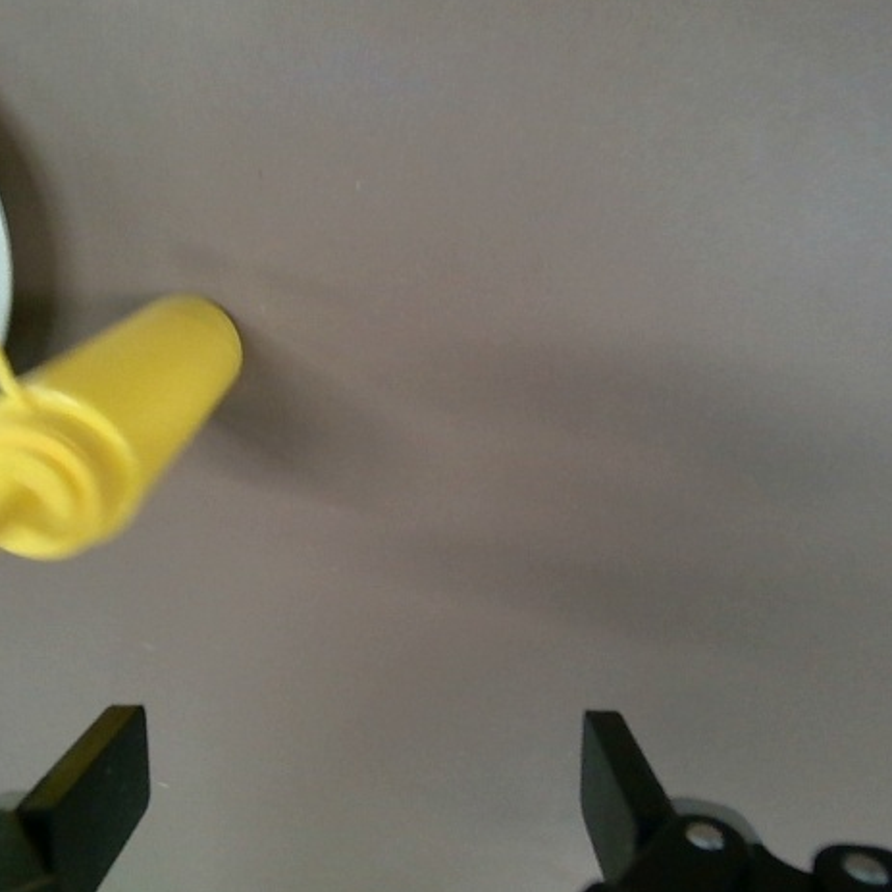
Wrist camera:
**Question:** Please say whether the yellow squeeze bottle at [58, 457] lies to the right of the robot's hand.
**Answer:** no

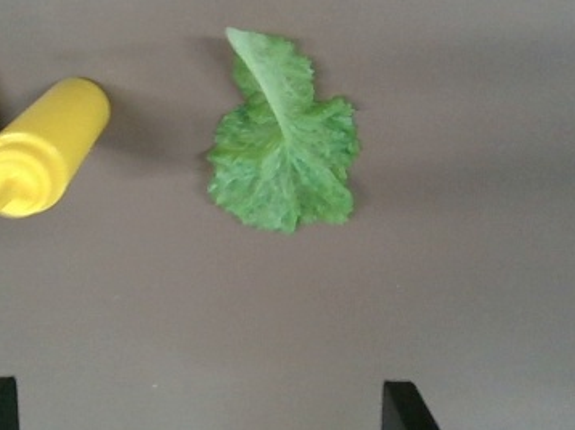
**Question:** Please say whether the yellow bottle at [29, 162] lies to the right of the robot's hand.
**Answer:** no

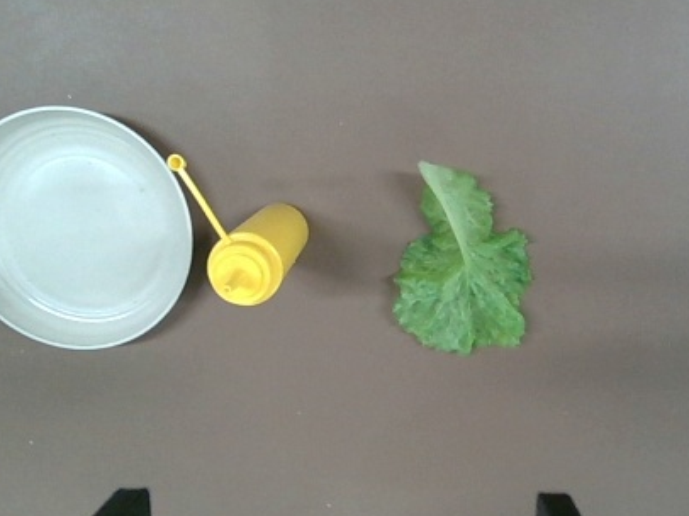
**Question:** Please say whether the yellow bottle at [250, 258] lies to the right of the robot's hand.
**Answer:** no

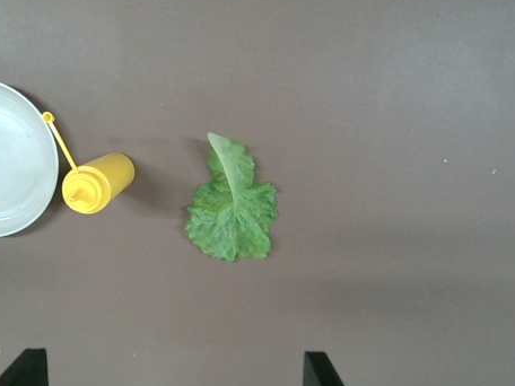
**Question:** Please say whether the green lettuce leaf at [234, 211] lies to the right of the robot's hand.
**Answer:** yes

